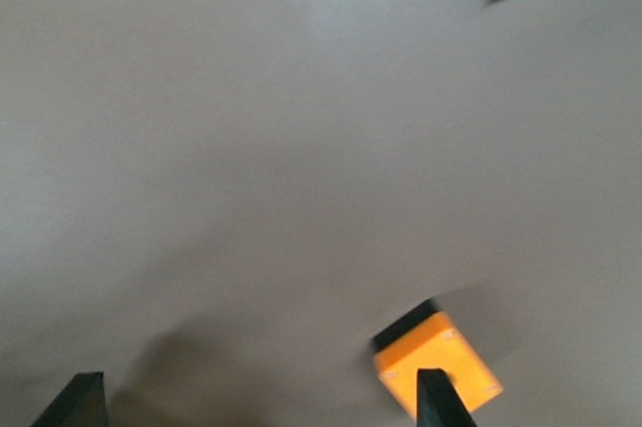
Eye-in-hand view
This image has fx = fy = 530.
Query: Given the gripper's current pointing direction, how far ahead of the fingertips is the orange box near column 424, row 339?
A: 27 centimeters
B: 17 centimeters
Result: A
Query: Determine the left-right offset of the orange box from the fingertips.
A: right: 12 centimeters
B: left: 12 centimeters
Result: A
